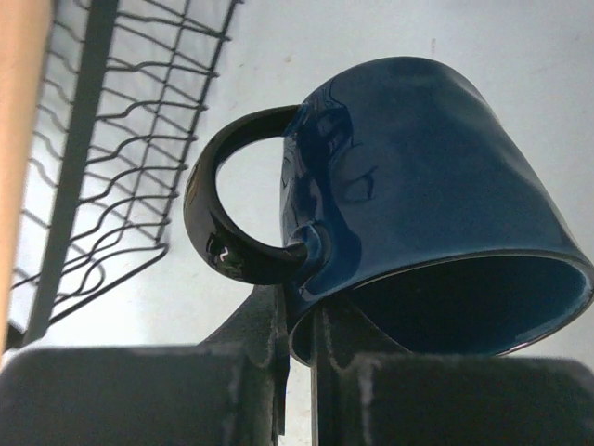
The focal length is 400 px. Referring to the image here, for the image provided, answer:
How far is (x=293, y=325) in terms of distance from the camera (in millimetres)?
99

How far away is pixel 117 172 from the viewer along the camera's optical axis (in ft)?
1.27

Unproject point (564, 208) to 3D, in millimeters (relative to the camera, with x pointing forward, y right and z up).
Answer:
(255, 175, 10)

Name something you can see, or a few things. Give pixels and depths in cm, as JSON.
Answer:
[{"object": "rack", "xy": [104, 167], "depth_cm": 39.1}]

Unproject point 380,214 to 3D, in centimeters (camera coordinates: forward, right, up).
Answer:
(10.1, 2.1, 0.2)

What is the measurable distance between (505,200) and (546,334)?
0.189 ft

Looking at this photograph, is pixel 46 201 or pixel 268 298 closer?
pixel 268 298

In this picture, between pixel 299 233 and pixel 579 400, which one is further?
pixel 299 233

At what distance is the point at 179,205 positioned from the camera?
14.67 inches

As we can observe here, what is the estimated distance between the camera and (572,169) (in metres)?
0.25

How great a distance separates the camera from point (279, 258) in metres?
0.10

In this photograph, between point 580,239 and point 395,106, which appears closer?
point 395,106

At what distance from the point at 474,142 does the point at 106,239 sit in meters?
0.40

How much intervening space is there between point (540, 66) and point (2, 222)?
0.982 ft

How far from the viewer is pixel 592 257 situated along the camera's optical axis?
0.26m

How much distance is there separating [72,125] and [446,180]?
17.6 cm

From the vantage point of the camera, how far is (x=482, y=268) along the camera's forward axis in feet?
0.48

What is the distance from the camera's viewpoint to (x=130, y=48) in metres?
0.34
